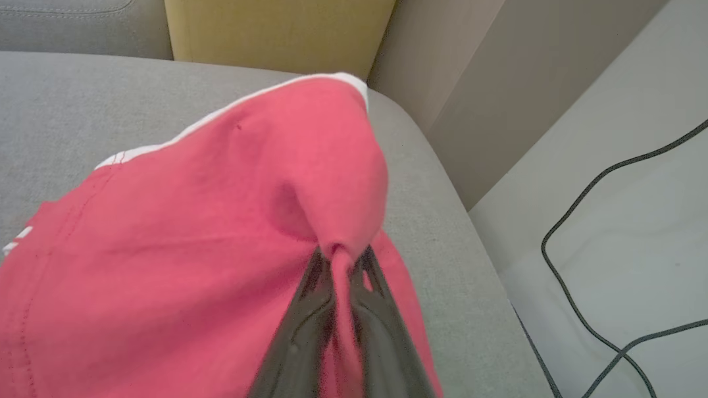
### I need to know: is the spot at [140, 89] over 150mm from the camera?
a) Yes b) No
a

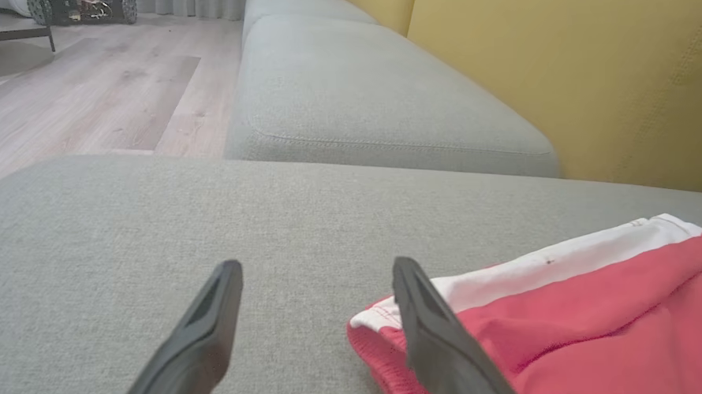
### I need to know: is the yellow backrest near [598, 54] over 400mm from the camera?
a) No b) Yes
b

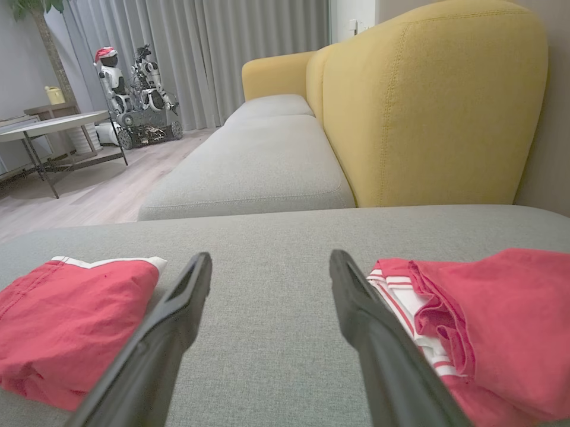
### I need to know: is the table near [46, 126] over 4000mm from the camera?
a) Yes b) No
b

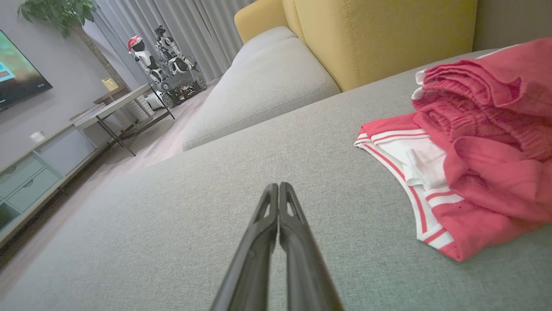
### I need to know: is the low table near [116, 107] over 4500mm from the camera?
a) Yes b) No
b

